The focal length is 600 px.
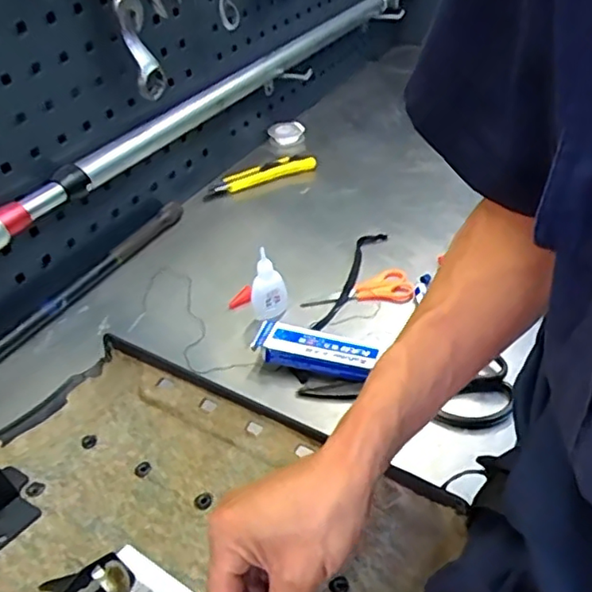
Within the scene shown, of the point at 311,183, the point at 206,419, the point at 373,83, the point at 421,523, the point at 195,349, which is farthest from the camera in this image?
the point at 373,83

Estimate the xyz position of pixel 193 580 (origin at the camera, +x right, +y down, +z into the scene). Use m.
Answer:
(-0.069, 0.195, 0.410)

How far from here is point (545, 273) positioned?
0.39m

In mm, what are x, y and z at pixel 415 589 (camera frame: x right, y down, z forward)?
(83, 203, 398)

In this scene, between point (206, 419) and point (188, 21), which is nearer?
point (206, 419)

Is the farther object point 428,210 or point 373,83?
point 373,83

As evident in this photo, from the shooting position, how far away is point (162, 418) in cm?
51.5

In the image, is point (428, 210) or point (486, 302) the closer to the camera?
point (486, 302)

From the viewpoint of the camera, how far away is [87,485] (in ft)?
1.57

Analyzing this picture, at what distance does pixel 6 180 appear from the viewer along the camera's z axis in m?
0.65

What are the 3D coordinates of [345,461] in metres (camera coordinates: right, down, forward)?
(0.029, 0.096, 0.342)

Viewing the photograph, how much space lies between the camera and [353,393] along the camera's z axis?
56.5 cm

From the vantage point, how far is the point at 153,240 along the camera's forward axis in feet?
2.67

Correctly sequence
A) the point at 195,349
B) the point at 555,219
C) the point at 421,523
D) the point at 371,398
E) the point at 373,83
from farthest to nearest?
the point at 373,83
the point at 195,349
the point at 421,523
the point at 371,398
the point at 555,219

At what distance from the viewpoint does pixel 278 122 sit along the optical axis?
3.520 ft

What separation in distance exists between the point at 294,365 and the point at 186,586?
0.23 metres

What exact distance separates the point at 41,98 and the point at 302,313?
13.51 inches

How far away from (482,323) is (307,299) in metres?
0.33

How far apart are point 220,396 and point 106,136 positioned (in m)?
0.40

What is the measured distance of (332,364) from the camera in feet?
1.89

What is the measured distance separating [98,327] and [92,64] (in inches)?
11.51

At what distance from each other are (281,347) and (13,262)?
1.000ft

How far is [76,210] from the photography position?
2.371ft
